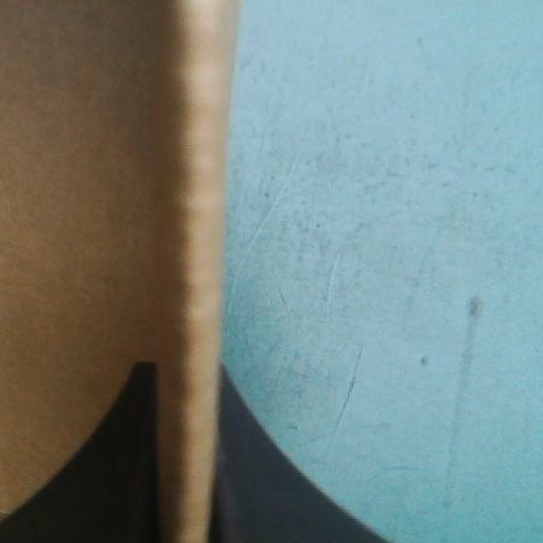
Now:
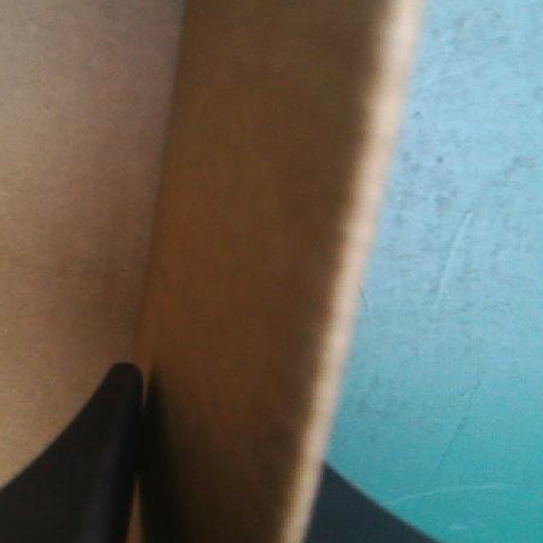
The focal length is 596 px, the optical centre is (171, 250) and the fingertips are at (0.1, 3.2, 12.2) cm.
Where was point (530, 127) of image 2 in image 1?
[366, 207]
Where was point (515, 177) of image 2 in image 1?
[361, 233]
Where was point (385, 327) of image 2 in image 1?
[299, 321]
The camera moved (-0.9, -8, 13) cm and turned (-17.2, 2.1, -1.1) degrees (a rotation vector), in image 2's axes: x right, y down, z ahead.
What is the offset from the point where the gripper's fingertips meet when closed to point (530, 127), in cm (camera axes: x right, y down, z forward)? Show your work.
In image 1: (366, 207)
Lens distortion: small
With the camera's turn undone = (366, 207) rotated by (17.2, -2.1, 1.1) degrees = (357, 23)
Parallax in x = 357 - 530 = -173 px
Pixels from centre = 357 - 171 = 186 px
Depth = (focal length × move right - pixels from centre × move ahead) / parallax = (596 × (-0.9) - 186 × 13) / (-173) = (-536.4 - 2418) / (-173) = -2954.4 / (-173) = 17.1 cm
Right of the camera = (x - centre x) × depth / focal length = (530 - 171) × 17.1 / 596 = 10.3 cm
Down from the camera = (y - centre y) × depth / focal length = (127 - 250) × 17.1 / 596 = -3.5 cm
Offset = (right, down, depth) - fingertips = (10.3, -3.5, 17.1) - (0.1, 3.2, 12.2) = (10.2, -6.7, 4.9) cm
Between the fingers? no
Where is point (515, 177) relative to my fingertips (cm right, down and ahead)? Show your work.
In image 1: (361, 233)
Lens distortion: small
With the camera's turn undone = (361, 233) rotated by (17.2, -2.1, 1.1) degrees = (349, 52)
Parallax in x = 349 - 515 = -166 px
Pixels from centre = 349 - 171 = 178 px
Depth = (focal length × move right - pixels from centre × move ahead) / parallax = (596 × (-0.9) - 178 × 13) / (-166) = (-536.4 - 2314) / (-166) = -2850.4 / (-166) = 17.2 cm
Right of the camera = (x - centre x) × depth / focal length = (515 - 171) × 17.2 / 596 = 9.9 cm
Down from the camera = (y - centre y) × depth / focal length = (177 - 250) × 17.2 / 596 = -2.1 cm
Offset = (right, down, depth) - fingertips = (9.9, -2.1, 17.2) - (0.1, 3.2, 12.2) = (9.8, -5.3, 5.0) cm
Between the fingers? no
